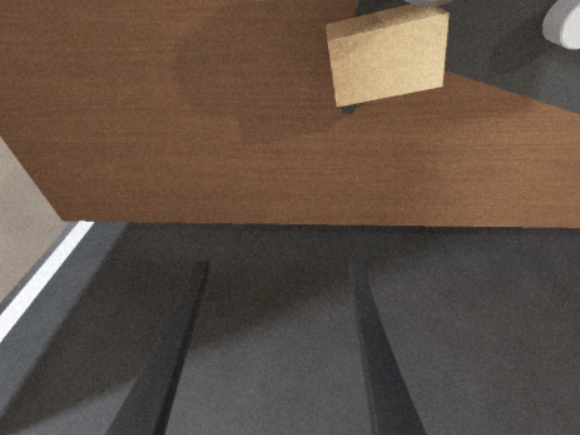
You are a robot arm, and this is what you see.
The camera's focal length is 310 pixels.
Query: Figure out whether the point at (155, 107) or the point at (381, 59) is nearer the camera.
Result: the point at (381, 59)
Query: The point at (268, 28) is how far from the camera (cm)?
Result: about 29.1 cm
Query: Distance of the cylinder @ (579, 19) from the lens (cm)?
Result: about 24.3 cm
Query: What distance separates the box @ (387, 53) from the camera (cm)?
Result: about 23.9 cm
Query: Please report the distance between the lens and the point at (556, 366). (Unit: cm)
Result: about 35.6 cm
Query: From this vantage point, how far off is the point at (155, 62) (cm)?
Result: about 31.9 cm
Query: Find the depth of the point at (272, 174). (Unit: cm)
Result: about 40.4 cm
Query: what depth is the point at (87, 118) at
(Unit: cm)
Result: about 36.8 cm
